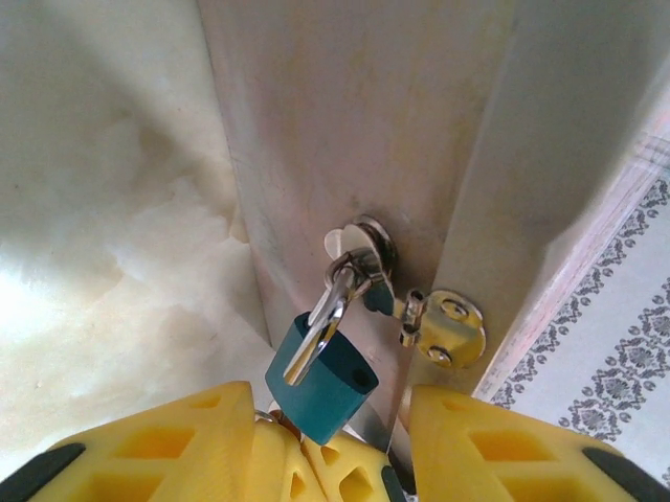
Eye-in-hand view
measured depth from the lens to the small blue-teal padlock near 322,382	0.099 m
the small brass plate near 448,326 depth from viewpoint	0.077 m
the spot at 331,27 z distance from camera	0.066 m
